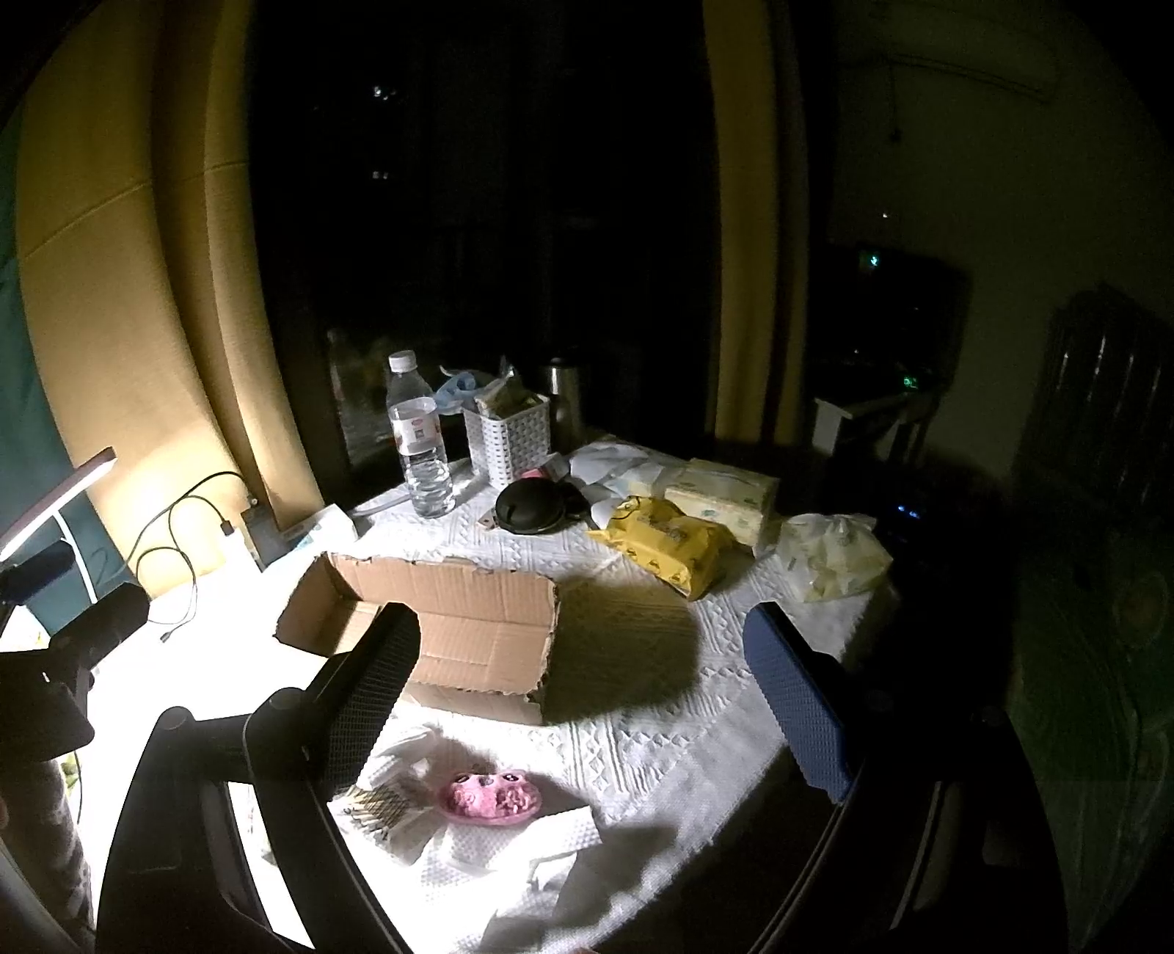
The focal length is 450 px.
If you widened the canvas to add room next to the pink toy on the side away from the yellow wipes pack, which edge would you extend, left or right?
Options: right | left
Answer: left
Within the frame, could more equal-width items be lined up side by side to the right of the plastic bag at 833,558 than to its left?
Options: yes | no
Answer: no
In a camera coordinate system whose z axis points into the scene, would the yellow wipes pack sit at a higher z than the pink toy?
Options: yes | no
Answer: yes
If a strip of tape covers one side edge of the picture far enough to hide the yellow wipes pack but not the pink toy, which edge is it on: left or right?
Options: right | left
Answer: right
